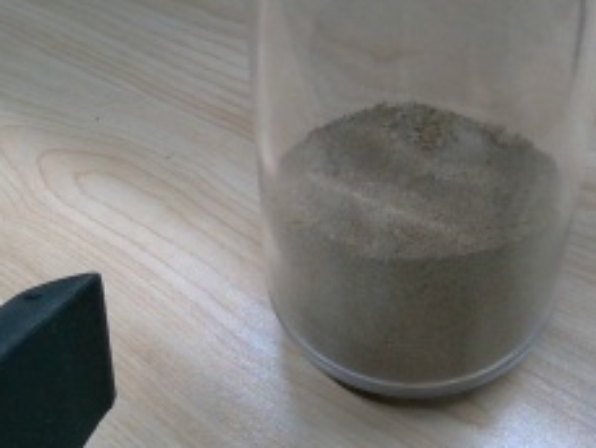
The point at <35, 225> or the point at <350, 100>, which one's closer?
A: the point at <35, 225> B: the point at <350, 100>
B
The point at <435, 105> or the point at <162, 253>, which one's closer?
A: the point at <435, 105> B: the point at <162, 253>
A
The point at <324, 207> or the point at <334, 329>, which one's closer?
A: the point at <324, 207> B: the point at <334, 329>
A
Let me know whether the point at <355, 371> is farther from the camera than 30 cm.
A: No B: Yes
A
